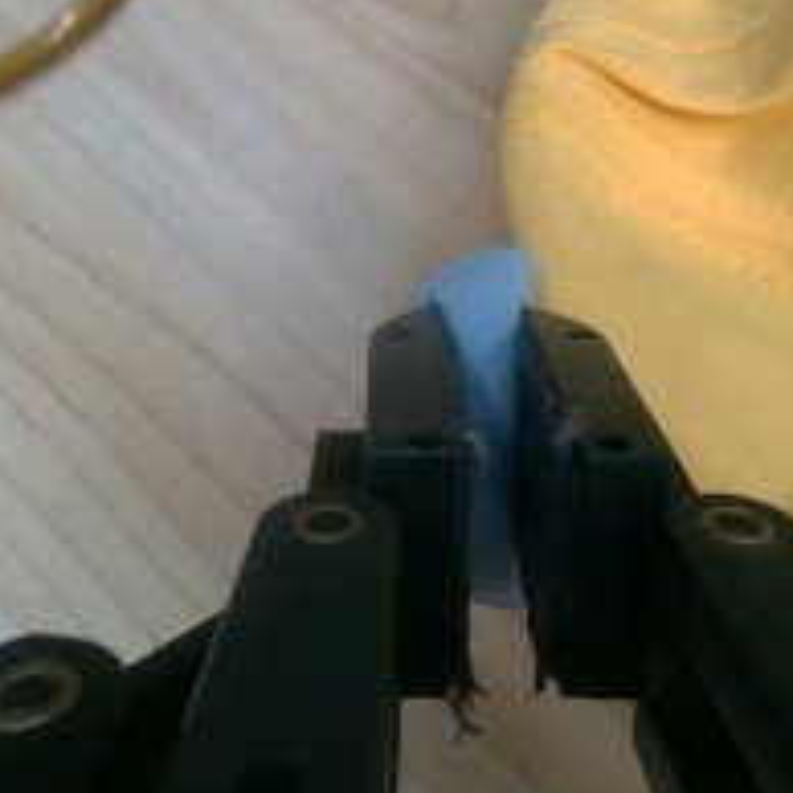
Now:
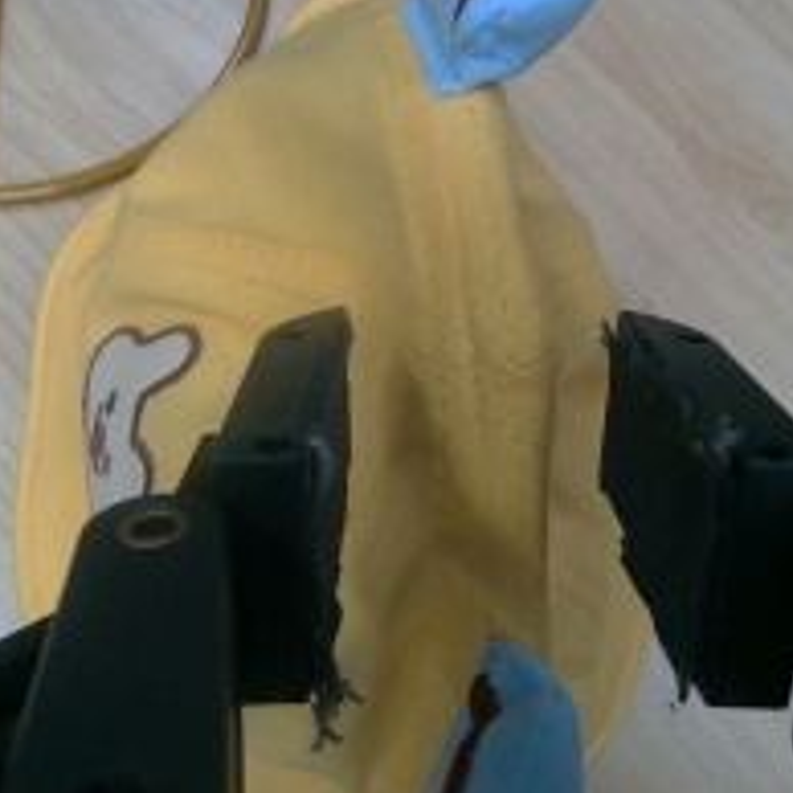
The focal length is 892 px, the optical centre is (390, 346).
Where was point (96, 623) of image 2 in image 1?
on the gripper
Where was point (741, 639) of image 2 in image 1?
on the gripper
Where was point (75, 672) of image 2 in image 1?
on the gripper
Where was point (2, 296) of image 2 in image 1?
out of view
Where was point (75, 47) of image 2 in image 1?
out of view
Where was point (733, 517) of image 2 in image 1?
on the gripper
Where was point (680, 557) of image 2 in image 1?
on the gripper
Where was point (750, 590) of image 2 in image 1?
on the gripper
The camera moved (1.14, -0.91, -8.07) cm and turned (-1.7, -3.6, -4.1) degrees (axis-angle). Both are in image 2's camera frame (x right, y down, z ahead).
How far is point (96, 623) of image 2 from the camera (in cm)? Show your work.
Match in image 1: it moves with the camera, so can't triangulate
Depth ≈ 6.0 cm
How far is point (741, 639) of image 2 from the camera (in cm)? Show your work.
Match in image 1: it moves with the camera, so can't triangulate
Depth ≈ 7.8 cm
